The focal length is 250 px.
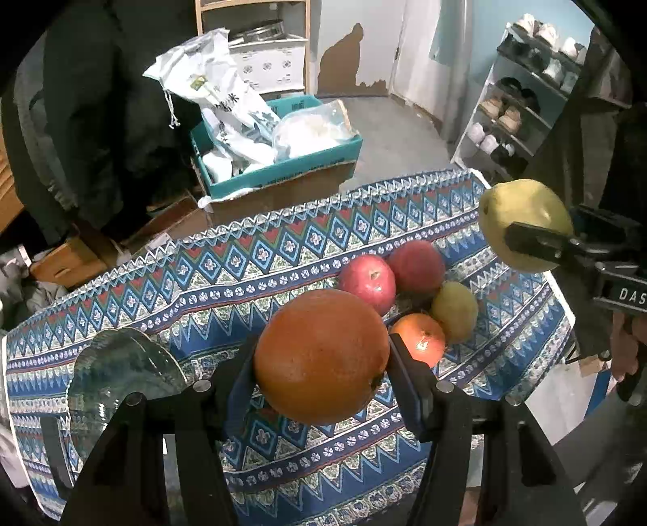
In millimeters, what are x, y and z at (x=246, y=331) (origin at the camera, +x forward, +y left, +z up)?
(262, 84, -65)

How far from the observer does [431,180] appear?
40.3 centimetres

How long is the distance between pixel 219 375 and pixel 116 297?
314 mm

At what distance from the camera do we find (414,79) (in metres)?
1.244

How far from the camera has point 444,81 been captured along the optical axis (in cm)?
109.3

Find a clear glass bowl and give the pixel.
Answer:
(117, 376)

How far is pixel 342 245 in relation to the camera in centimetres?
33.6

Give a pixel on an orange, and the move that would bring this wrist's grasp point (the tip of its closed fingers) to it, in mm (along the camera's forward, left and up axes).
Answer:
(418,337), offset (107, -101, -32)

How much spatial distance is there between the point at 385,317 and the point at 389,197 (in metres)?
0.193

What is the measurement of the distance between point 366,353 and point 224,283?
239 mm

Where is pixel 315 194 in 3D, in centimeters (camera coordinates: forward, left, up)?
(56.8, 1.6, 18.5)

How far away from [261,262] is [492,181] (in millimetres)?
1225

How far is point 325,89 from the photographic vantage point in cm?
132.3

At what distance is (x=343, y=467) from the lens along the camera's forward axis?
0.199 m

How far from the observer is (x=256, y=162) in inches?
18.21

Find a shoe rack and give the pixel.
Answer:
(525, 101)

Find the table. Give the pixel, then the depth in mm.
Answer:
(182, 283), 262 mm

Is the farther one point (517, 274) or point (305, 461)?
point (517, 274)

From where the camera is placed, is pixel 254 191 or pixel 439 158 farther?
pixel 439 158

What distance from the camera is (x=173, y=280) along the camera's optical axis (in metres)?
0.276

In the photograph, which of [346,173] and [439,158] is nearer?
[346,173]
